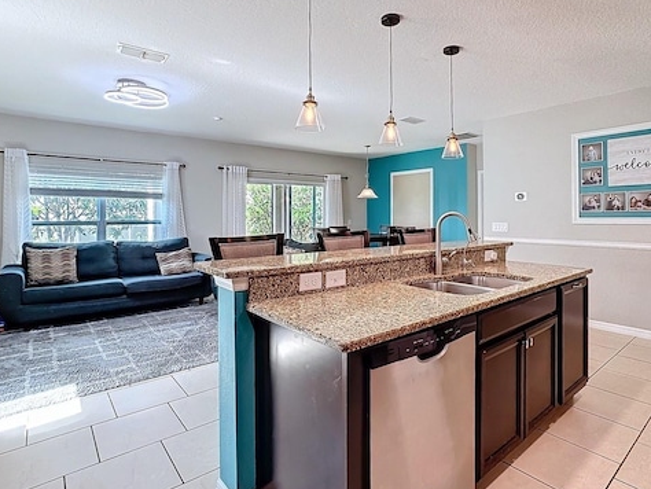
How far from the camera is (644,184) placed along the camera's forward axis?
3.58 meters

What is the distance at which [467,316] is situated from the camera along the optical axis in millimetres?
1562

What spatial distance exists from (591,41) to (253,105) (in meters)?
3.29

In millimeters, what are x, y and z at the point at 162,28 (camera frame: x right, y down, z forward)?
(-1104, -1483, 2541)

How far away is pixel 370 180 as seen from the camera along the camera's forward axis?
339 inches

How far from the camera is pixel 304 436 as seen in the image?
143 centimetres

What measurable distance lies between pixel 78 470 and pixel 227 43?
276 centimetres

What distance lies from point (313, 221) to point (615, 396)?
6.07 meters

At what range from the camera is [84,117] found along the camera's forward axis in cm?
495

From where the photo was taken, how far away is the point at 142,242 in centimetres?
551

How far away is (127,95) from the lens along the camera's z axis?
367 centimetres

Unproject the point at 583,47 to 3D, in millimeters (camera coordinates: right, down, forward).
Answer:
(1966, -1505, 2682)

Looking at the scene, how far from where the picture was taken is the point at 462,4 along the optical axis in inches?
85.0

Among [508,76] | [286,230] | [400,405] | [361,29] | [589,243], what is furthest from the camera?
[286,230]

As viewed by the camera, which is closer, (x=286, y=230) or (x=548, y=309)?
(x=548, y=309)

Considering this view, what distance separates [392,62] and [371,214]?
5701 mm

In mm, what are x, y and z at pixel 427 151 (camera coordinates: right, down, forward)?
(2032, -1846, 7259)

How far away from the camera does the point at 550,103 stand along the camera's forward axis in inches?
161

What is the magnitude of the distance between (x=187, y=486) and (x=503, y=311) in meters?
1.70

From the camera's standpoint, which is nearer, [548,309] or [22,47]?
[548,309]

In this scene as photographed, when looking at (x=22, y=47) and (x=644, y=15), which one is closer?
(x=644, y=15)

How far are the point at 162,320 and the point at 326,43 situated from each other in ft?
11.7

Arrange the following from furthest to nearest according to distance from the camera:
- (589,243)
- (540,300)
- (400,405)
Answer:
(589,243) → (540,300) → (400,405)
